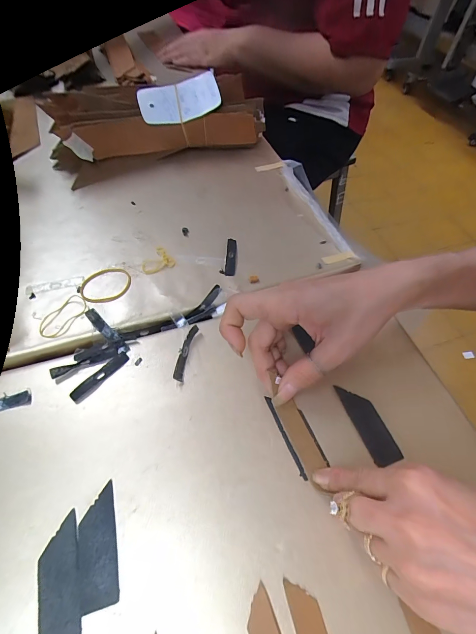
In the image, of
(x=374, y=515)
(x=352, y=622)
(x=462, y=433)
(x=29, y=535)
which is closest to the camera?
(x=374, y=515)

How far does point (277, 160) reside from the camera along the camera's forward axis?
45.7 cm

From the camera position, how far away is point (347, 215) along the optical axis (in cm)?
146.8

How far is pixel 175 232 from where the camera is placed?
0.368 m

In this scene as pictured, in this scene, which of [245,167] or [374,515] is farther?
[245,167]

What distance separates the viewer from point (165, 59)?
66.3cm

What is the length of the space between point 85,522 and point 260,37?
2.405 ft

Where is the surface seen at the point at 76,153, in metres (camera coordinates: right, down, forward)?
(-0.196, -0.199, 0.395)

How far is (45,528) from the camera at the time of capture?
21.0cm

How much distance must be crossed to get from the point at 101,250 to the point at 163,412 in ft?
0.639

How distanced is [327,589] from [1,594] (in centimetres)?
19.4

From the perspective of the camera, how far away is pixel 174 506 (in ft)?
0.719

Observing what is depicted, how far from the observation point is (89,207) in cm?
39.4

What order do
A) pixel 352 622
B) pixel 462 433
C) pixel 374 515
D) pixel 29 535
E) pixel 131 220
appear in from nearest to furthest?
pixel 374 515 → pixel 352 622 → pixel 29 535 → pixel 462 433 → pixel 131 220

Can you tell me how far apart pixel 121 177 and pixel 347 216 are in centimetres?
125.6

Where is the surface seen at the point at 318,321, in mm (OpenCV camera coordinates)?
(55, 3, 223)

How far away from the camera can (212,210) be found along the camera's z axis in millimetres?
392

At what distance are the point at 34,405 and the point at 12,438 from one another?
26 millimetres

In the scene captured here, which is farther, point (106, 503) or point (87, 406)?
point (87, 406)

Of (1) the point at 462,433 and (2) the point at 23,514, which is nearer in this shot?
(2) the point at 23,514

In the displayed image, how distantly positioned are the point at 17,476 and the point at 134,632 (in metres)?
0.126

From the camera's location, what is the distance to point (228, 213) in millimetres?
395

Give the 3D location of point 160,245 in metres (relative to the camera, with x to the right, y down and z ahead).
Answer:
(-0.084, -0.078, 0.353)
